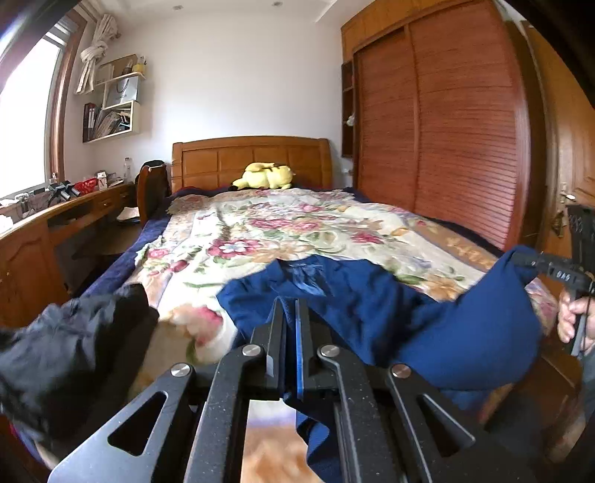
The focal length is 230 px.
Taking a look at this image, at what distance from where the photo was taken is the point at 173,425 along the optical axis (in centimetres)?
4.1

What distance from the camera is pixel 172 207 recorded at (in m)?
1.370

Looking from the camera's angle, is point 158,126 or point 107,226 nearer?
point 107,226

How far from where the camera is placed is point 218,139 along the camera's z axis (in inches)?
67.11

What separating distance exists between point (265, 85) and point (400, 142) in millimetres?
1286

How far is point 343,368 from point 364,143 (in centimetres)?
187.5

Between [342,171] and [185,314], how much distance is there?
81.60 inches

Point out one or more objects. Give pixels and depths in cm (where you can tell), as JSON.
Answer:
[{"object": "black garment", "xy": [74, 342]}, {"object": "yellow plush toy", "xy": [266, 175], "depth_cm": 165.5}, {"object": "wooden headboard", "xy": [253, 156], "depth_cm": 181.1}, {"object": "large dark blue garment", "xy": [372, 297], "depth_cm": 38.6}, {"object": "cluttered desk", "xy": [56, 216]}, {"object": "floral blanket", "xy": [268, 223], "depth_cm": 110.7}]

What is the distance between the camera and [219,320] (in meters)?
0.440

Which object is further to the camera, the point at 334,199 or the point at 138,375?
the point at 334,199

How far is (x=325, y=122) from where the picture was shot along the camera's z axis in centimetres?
192.8

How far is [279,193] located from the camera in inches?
64.32

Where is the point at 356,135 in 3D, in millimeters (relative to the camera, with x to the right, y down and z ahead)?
(523, -929, 1649)

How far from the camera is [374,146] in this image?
4.948 feet

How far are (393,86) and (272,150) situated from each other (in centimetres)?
113.2

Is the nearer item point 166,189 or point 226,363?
point 226,363

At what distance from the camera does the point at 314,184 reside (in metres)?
2.002

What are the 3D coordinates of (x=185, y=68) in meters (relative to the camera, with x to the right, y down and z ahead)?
(-0.935, -1.597, 1.377)
